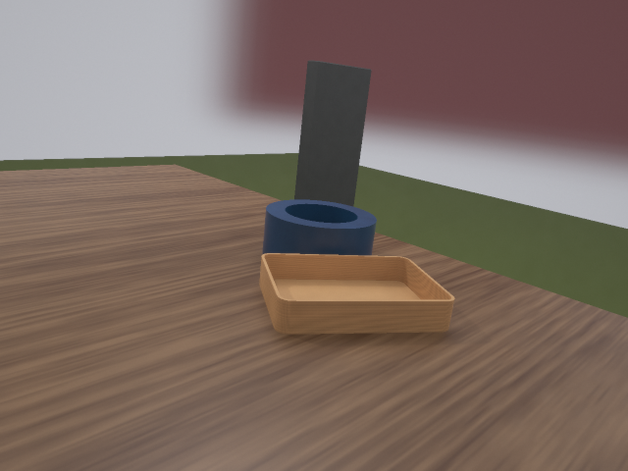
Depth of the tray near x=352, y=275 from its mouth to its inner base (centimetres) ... 2.4
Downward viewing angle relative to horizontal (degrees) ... 16
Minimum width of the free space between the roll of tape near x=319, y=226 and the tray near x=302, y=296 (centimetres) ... 1.1
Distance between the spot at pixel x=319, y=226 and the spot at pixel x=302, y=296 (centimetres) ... 7.9
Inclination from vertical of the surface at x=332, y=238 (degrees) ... 0
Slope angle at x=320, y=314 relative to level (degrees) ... 90
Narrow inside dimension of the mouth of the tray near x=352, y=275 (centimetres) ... 9.8
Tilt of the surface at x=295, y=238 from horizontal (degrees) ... 90
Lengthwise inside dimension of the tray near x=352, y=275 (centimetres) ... 13.7
